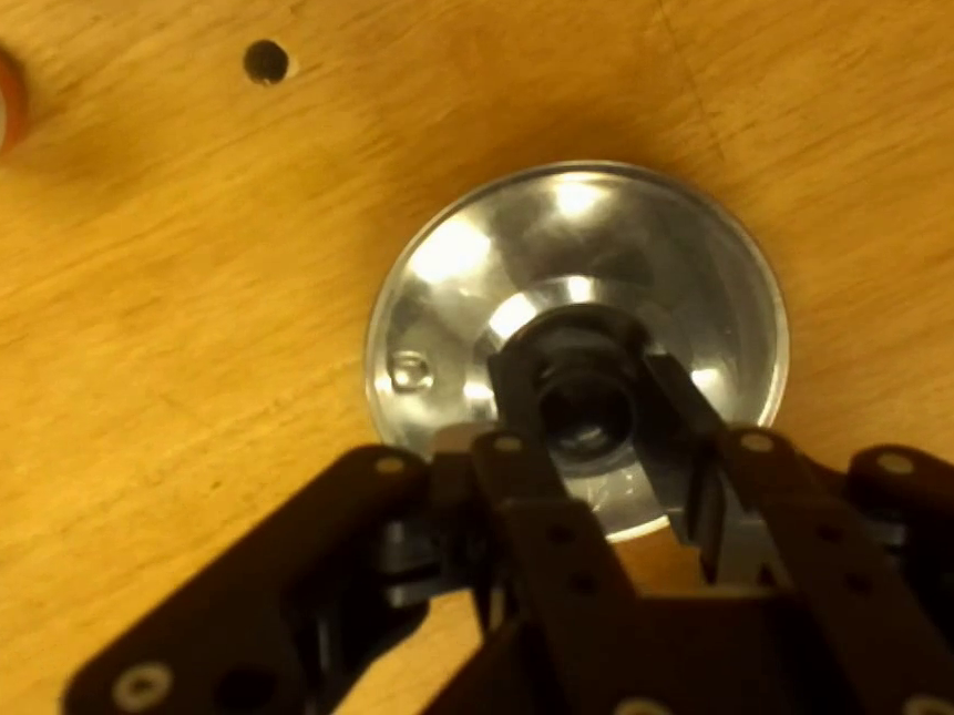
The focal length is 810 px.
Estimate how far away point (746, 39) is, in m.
0.17
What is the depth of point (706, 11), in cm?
17.2
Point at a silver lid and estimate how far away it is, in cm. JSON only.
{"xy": [585, 231], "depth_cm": 17.2}
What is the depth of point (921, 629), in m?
0.08
